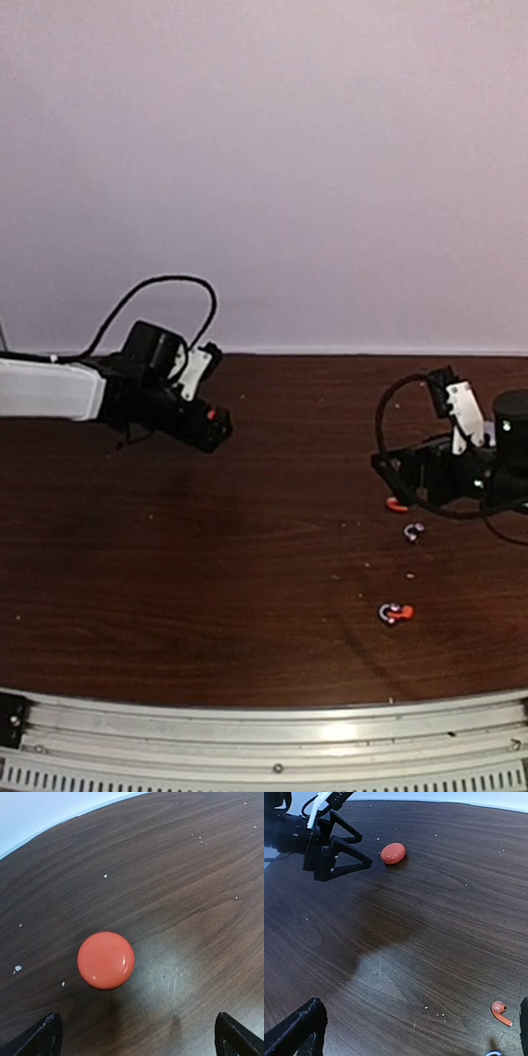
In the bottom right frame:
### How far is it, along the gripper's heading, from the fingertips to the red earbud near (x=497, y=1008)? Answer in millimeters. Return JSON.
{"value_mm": 82}

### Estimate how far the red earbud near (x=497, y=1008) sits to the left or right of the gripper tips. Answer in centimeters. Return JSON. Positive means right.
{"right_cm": 8.0}

